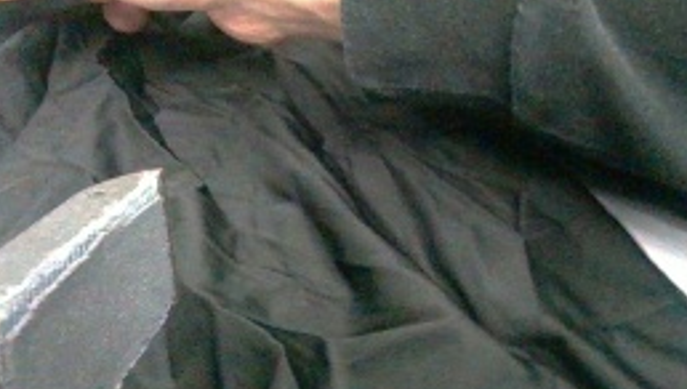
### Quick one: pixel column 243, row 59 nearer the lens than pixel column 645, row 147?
no

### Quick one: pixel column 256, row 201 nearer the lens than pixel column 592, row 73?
no

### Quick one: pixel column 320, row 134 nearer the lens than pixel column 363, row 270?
no

